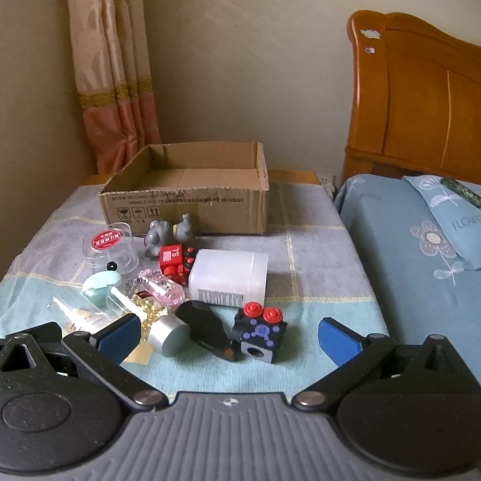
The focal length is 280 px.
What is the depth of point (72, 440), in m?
0.04
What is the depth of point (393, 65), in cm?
61.9
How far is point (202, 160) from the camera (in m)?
0.57
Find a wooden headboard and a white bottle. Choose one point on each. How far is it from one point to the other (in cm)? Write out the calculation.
Wooden headboard: at (440, 104), depth ≈ 63.4 cm
White bottle: at (224, 278), depth ≈ 28.8 cm
Gap in the image plane ≈ 90.3 cm
Depth gap = 63.4 - 28.8 = 34.6 cm
Straight-line distance = √(gap in the image plane² + depth gap²) = √(90.3² + 34.6²) = 96.7 cm
